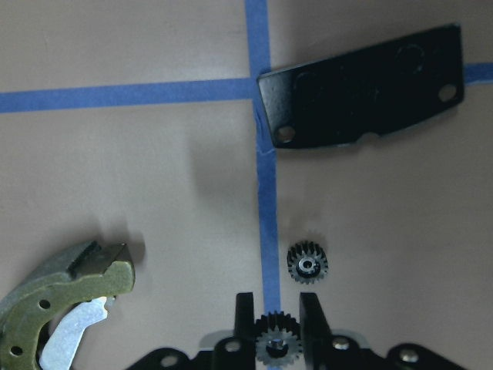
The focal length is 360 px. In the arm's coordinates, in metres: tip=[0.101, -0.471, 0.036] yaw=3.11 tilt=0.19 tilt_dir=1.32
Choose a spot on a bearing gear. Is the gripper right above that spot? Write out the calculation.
Bearing gear: pixel (306, 260)
Where the gripper would land: (276, 314)
Offset right in the image ~ 0.017 m
Offset up in the image ~ 0.007 m
Image right, in the arm's axes = (cos(yaw), sin(yaw)) = (cos(3.11), sin(3.11)) = (-1.000, 0.032)
Image up, in the arm's axes = (-sin(yaw), cos(yaw)) = (-0.032, -1.000)
Move = offset right * image right + offset up * image up = 0.017 * (-1.000, 0.032) + 0.007 * (-0.032, -1.000) = (-0.017, -0.006) m
Target = tip + move = (0.101, -0.471) + (-0.017, -0.006) = (0.084, -0.477) m
Length of the move = sqrt((-0.017)**2 + (-0.006)**2) = 0.018 m
Lined up (within 0.02 m)? 0.018 < 0.02, so yes
